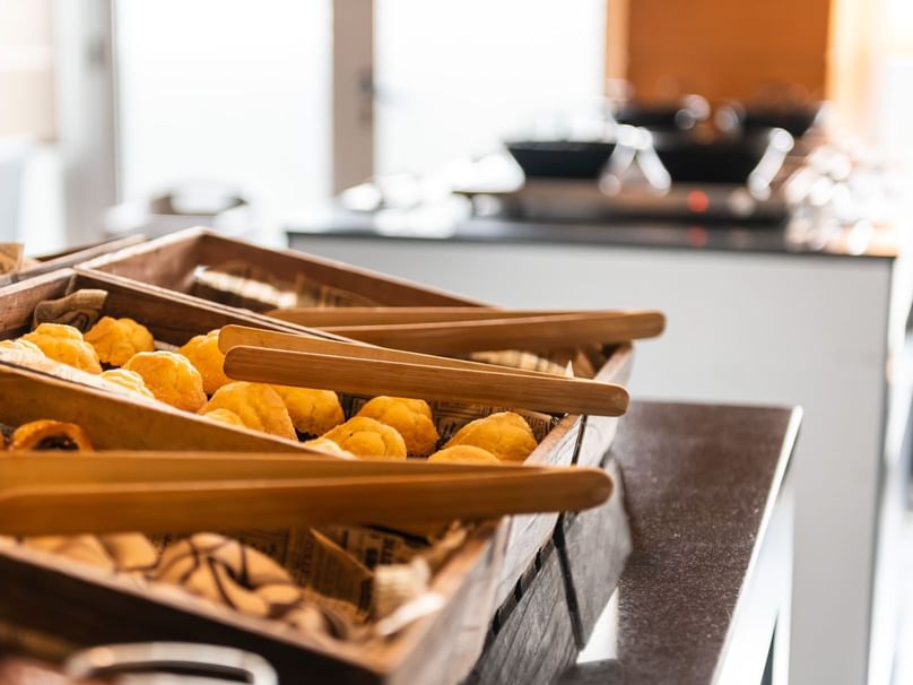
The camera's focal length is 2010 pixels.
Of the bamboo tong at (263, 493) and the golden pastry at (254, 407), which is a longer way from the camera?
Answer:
the golden pastry
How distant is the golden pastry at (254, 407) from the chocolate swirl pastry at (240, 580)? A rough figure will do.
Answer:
~208 millimeters
